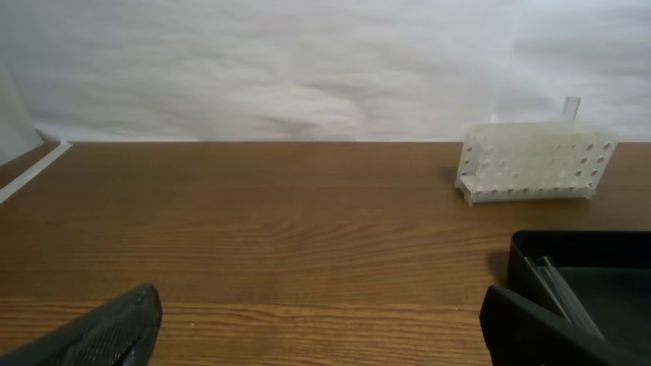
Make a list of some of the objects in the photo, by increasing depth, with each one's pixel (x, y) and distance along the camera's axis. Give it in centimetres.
black plastic tray: [599, 282], 31.9 cm
white test tube rack: [506, 162], 42.4 cm
clear test tube: [570, 108], 58.3 cm

